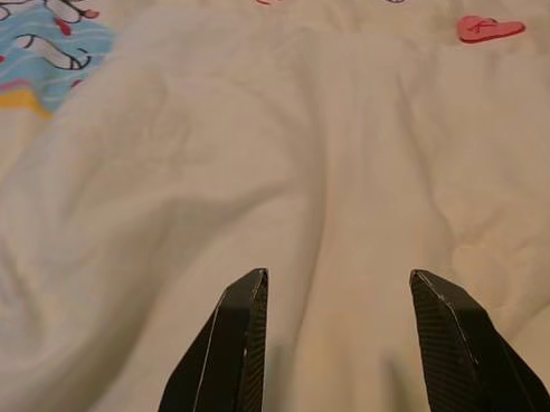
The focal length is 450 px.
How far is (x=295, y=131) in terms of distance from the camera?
0.871ft

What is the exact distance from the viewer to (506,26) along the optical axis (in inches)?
18.54

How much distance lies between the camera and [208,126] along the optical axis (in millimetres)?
246

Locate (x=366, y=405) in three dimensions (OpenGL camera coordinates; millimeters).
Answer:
(34, -75, -167)

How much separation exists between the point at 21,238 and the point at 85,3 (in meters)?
0.268

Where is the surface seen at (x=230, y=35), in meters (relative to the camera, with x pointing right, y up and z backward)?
(-0.032, 0.124, -0.341)

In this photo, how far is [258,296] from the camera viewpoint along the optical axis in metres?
0.100

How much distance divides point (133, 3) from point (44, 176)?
0.257 meters

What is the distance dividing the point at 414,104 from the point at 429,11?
0.242m

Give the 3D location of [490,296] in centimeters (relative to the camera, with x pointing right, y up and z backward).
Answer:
(10.5, -4.4, -21.6)

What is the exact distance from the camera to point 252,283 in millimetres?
104

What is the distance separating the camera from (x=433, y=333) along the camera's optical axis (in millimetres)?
95

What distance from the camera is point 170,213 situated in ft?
0.627

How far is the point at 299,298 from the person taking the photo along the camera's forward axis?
0.191 meters

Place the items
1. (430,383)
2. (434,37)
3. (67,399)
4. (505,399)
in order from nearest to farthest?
(505,399) → (430,383) → (67,399) → (434,37)

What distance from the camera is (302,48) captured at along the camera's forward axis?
0.339 m

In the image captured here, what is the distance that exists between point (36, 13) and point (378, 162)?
0.267m

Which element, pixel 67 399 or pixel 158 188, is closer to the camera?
pixel 67 399

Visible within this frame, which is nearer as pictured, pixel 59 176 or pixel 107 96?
pixel 59 176

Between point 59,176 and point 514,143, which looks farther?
point 514,143

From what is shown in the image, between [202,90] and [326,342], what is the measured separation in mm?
165

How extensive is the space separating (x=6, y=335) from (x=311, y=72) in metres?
0.245

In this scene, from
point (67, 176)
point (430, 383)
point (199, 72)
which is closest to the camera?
point (430, 383)
